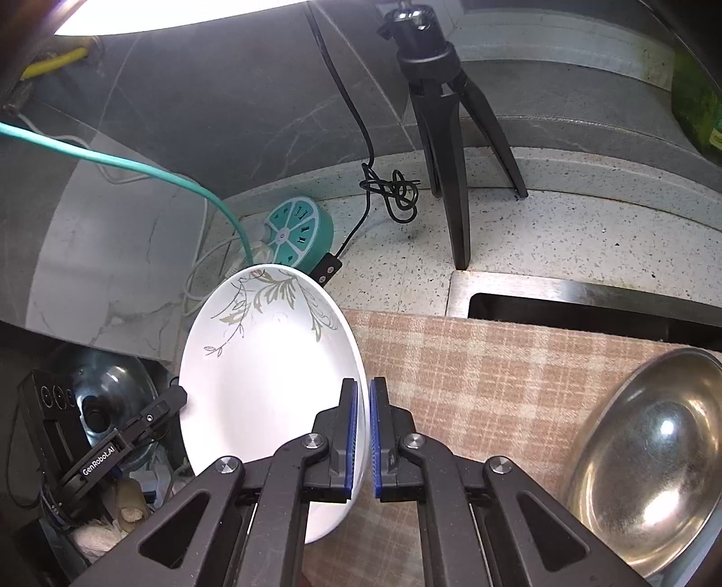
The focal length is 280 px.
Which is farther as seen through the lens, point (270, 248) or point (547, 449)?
point (270, 248)

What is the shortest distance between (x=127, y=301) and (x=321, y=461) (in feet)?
1.352

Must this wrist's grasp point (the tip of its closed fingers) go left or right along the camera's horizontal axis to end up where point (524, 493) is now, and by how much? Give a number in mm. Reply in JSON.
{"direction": "right", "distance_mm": 40}

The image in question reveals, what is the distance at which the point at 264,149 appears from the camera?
10.91 inches

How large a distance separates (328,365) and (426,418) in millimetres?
93

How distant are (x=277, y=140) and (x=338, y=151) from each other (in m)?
0.071

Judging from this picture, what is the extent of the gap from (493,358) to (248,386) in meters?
0.179

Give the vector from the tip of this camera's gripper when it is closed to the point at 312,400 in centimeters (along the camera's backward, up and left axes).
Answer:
(-2.9, -1.5, 3.0)

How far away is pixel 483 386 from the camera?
18.3cm

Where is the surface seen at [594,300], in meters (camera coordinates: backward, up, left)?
(-0.175, 0.011, -0.195)

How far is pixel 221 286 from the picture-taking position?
18.6 centimetres

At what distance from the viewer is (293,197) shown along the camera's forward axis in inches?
13.37

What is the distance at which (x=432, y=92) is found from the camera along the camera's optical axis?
10.9 centimetres

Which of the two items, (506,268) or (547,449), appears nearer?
(547,449)

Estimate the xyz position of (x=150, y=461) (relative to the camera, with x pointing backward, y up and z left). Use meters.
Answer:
(-0.367, -0.289, 0.414)

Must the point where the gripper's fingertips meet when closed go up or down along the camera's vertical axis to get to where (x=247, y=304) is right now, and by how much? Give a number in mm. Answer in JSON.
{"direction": "up", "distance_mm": 43}

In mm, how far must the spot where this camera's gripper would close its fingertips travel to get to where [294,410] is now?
61

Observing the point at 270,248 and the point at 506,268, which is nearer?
the point at 506,268

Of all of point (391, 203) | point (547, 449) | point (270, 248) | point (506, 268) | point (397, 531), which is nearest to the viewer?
point (547, 449)

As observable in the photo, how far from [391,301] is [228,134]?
271 millimetres

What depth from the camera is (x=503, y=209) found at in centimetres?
23.5

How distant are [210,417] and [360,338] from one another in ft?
0.476

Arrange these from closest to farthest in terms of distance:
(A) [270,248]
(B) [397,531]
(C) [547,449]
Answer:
(C) [547,449] → (B) [397,531] → (A) [270,248]

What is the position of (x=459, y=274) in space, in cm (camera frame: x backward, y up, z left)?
(-24.2, 3.5, -8.9)

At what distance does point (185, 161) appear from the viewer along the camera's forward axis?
304 millimetres

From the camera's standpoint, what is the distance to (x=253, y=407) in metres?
0.181

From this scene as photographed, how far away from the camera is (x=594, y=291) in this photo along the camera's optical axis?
17.6 centimetres
